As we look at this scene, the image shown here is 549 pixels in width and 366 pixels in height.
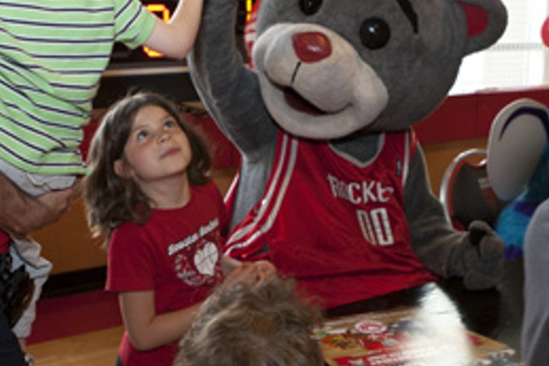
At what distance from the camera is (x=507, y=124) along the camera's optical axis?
7.64ft

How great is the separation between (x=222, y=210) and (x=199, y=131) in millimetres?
200

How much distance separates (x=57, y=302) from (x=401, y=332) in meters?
2.24

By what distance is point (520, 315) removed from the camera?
1.71 meters

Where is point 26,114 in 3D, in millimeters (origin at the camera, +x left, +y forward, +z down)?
(376, 1215, -104)

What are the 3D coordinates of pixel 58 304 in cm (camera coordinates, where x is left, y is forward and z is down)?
(93, 347, 52)

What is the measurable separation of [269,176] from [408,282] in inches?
16.6

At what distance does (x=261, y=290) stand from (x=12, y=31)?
520 millimetres

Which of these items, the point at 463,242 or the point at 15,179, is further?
the point at 463,242

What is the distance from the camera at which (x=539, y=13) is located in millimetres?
5921

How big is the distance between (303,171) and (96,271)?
192 centimetres

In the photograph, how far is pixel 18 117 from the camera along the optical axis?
1212mm

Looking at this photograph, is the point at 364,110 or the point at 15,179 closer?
the point at 15,179

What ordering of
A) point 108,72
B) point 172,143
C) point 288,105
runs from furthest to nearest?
point 108,72
point 288,105
point 172,143

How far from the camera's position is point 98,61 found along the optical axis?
1239 millimetres

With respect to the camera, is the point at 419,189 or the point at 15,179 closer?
the point at 15,179

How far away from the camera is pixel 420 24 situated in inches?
74.5

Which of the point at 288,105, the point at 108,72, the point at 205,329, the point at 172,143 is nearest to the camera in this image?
the point at 205,329

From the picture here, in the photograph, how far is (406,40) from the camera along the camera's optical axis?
1873 mm

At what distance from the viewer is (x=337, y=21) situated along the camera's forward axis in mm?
1848

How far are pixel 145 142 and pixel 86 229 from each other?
203 cm

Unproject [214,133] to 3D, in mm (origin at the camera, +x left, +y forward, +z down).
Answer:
(274, 3654, -227)

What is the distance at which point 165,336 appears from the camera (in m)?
1.53
